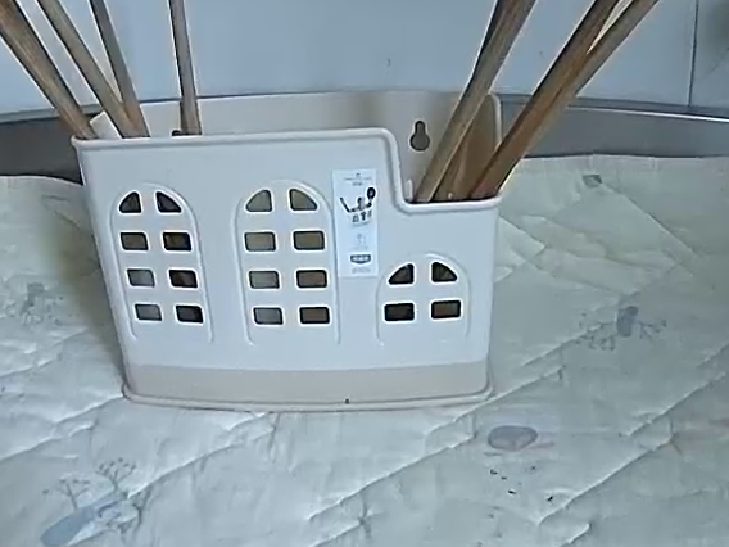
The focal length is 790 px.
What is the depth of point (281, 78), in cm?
49.3
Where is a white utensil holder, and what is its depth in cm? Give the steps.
Position in the image: (256, 281)
Opposite edges: (99, 259), (494, 245)
Size in pixels = sqrt((494 - 99)^2 + (259 - 245)^2) = 395 px
True size ≈ 18.8 cm
Distance = focal length * true size / size in pixels = 790 * 18.8 / 395 = 37.6 cm
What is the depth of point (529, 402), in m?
0.39
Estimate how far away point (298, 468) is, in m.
0.36
